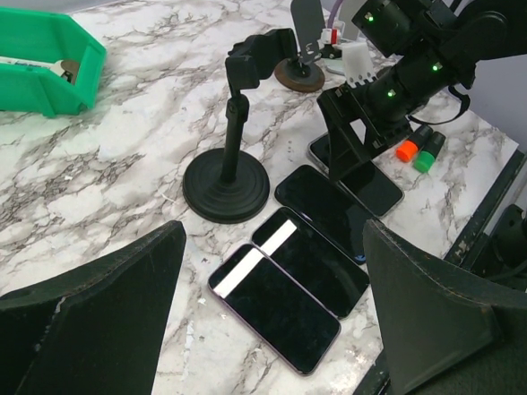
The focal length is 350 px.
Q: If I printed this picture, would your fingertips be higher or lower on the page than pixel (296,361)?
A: higher
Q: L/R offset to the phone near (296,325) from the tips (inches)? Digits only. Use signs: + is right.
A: 0.5
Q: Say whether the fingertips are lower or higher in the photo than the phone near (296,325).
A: higher
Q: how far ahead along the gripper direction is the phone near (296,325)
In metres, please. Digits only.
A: 0.044
